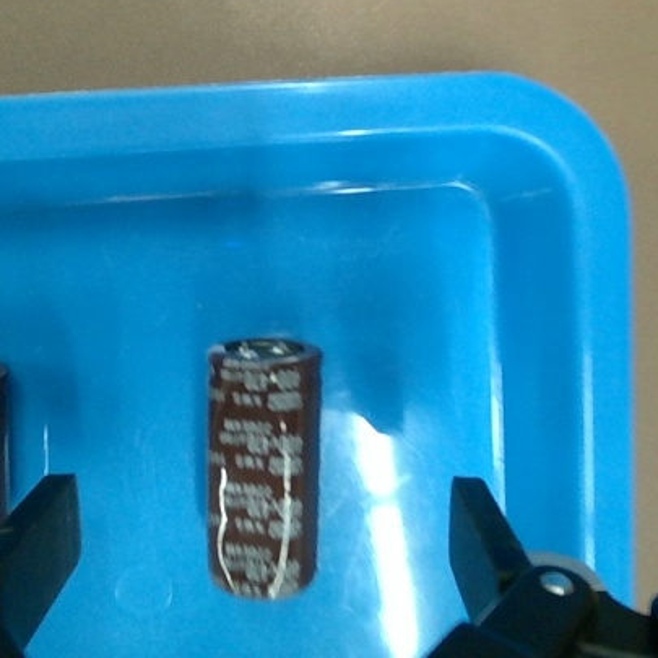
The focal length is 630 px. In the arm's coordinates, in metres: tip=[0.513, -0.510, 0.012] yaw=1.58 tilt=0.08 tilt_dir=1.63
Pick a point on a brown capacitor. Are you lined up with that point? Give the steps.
Brown capacitor: at (264, 380)
Spot straight below the gripper: (264, 513)
Error right in the picture ~ 0.000 m
Error up in the picture ~ 0.038 m
Picture right, in the arm's axes = (cos(yaw), sin(yaw)) = (cos(1.58), sin(1.58)) = (-0.009, 1.000)
Picture up, in the arm's axes = (-sin(yaw), cos(yaw)) = (-1.000, -0.009)
Move = error right * picture right + error up * picture up = 0.000 * (-0.009, 1.000) + 0.038 * (-1.000, -0.009) = (-0.038, 0.000) m
Target = tip + move = (0.513, -0.510) + (-0.038, 0.000) = (0.475, -0.510) m
Length of the move = sqrt((-0.038)**2 + 0.000**2) = 0.038 m
Lined up (within 0.02 m)? 0.038 >= 0.02, so no
